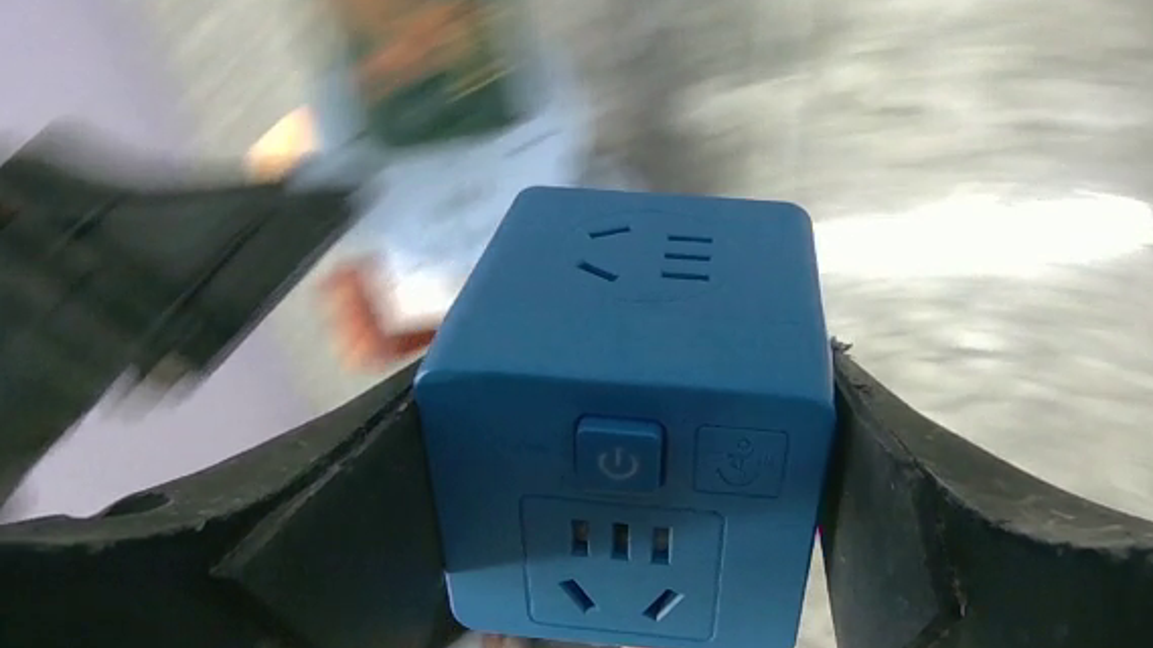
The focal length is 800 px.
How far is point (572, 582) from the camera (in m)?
0.12
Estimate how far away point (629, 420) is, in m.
0.11
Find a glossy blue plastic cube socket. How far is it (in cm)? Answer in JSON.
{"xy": [623, 385], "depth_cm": 10.6}
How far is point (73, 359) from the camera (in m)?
0.27
